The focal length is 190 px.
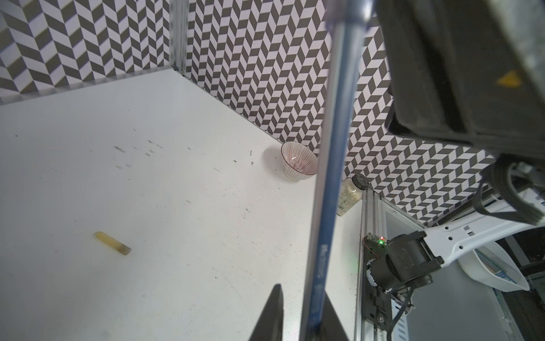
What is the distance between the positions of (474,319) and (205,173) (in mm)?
782

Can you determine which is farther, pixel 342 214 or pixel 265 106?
pixel 265 106

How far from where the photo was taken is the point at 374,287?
1.383 ft

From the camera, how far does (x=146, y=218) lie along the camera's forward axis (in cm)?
30.9

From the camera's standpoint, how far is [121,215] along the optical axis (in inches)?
11.66

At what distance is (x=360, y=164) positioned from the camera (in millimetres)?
631

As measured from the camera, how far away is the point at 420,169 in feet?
1.904

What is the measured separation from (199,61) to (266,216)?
1.704 ft

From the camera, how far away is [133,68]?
0.492m

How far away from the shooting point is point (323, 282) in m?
0.071

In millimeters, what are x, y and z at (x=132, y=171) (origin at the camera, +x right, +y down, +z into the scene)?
(-284, -20, 344)

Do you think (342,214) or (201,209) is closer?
(201,209)

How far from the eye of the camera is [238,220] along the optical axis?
0.380 m

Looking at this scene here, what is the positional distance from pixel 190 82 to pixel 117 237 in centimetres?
46.4

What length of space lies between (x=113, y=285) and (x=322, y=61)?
0.587m

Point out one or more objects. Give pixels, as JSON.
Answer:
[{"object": "blue pencil", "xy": [333, 147]}]

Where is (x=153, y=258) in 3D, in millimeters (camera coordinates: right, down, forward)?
(-202, 104, 282)

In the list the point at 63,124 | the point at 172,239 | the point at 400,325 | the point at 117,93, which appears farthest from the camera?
the point at 117,93
